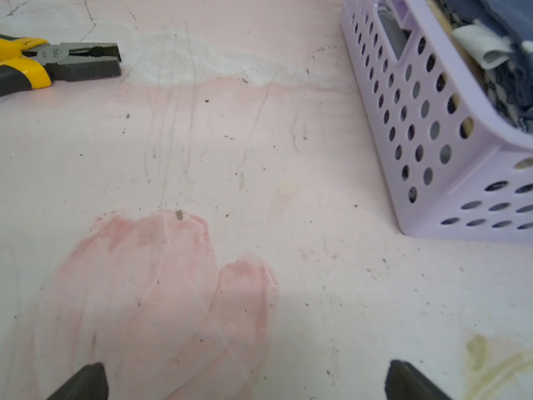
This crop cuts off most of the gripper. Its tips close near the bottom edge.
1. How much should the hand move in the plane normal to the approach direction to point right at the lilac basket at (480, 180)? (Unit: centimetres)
right: 10.0 and up: 4.1
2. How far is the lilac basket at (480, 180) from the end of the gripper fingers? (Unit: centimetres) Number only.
12.3
